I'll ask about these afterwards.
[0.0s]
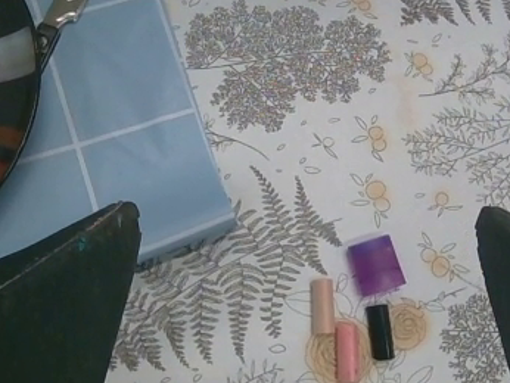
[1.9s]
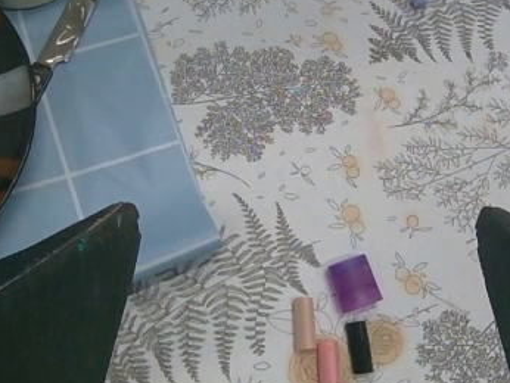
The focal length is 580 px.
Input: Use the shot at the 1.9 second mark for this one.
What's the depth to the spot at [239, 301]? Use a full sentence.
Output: The distance from the camera to the spot at [239, 301] is 14.1 in.
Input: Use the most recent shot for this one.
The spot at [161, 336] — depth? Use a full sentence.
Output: Along the camera's viewing axis, the spot at [161, 336] is 13.7 in out.
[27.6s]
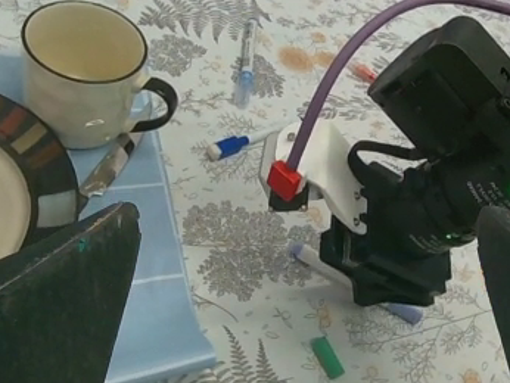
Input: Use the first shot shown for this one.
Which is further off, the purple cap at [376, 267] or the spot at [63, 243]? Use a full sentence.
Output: Depth comparison of the purple cap at [376, 267] and the spot at [63, 243]: the farther is the purple cap at [376, 267].
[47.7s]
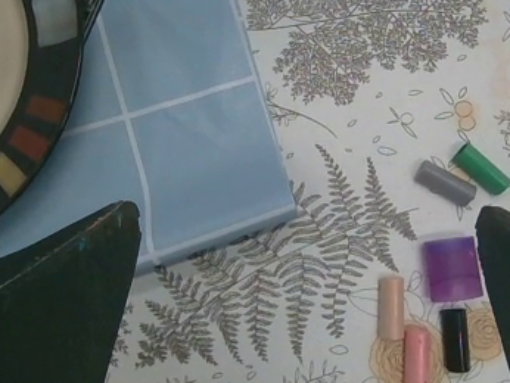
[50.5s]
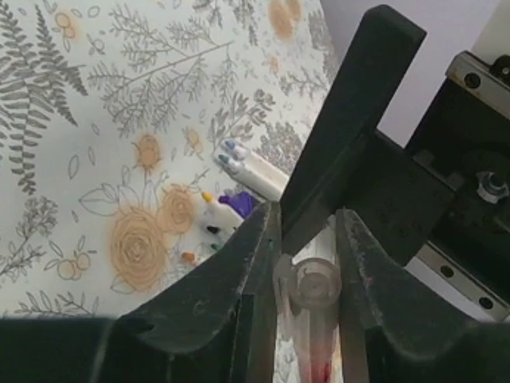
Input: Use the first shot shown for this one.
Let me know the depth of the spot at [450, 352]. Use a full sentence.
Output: Looking through the camera, the spot at [450, 352] is about 13.3 in away.
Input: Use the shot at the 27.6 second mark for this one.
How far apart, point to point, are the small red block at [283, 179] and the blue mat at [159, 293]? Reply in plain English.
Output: Straight-line distance, the small red block at [283, 179] to the blue mat at [159, 293]: 5.9 in.
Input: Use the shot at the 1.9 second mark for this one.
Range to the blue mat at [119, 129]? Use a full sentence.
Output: The range from the camera to the blue mat at [119, 129] is 14.8 in.
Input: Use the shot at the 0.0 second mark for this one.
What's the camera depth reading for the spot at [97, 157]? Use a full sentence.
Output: The image puts the spot at [97, 157] at a depth of 13.5 in.
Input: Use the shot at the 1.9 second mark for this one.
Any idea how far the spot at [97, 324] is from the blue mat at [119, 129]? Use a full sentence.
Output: The distance of the spot at [97, 324] from the blue mat at [119, 129] is about 10.3 in.
